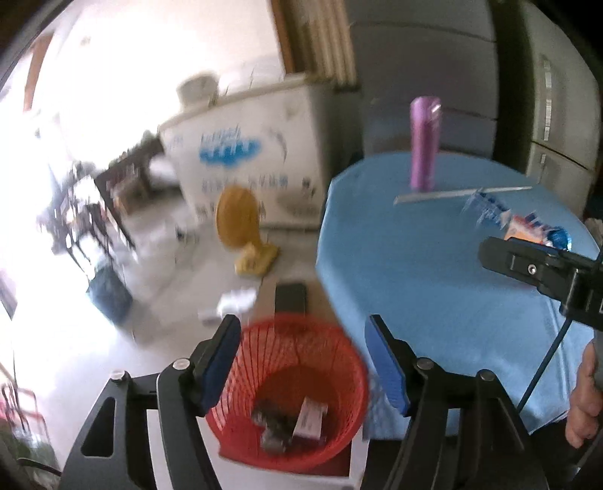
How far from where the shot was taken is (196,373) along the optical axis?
0.071m

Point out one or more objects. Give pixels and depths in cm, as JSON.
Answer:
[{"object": "long pale strip", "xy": [447, 194], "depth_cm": 46.6}, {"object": "purple flask", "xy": [425, 143], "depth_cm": 40.9}, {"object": "small carton", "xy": [309, 416], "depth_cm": 30.7}, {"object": "blue-clothed table", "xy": [433, 271], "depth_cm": 31.7}, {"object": "wastebasket", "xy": [290, 392], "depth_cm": 37.8}]

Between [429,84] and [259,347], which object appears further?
[429,84]

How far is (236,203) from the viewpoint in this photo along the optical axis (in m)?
1.061

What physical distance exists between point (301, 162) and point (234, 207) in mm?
401

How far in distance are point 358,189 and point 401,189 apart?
0.108 meters

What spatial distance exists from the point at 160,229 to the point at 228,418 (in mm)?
2060

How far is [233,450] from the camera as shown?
0.707 ft

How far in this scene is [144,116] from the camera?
1793mm

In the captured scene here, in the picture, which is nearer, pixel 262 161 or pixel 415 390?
pixel 415 390

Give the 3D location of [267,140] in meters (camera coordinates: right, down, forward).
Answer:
(-0.170, -0.596, 1.055)

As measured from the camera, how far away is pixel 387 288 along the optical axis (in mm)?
312

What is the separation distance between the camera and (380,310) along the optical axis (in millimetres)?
289

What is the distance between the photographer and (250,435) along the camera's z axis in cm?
27.5

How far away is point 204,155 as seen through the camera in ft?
4.017

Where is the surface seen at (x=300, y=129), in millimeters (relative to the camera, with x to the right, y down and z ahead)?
(-6, -606, 968)

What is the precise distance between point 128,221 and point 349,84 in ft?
9.158

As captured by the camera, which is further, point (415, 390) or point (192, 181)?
point (192, 181)
